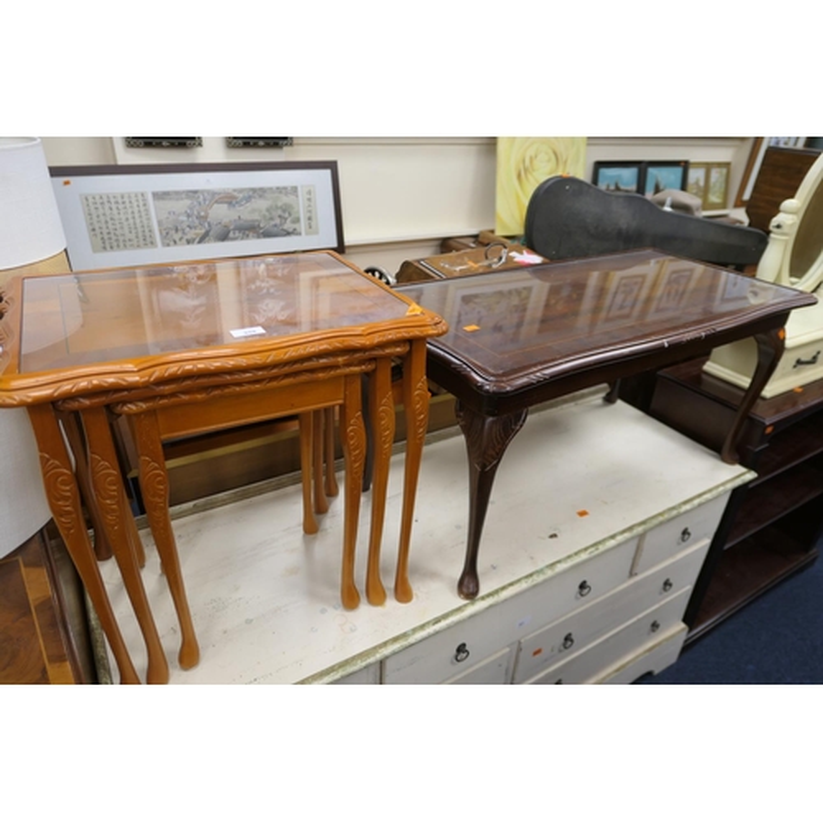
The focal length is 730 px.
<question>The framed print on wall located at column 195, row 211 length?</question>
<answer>~2.6 feet</answer>
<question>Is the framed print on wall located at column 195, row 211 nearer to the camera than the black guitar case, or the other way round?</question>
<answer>the framed print on wall</answer>
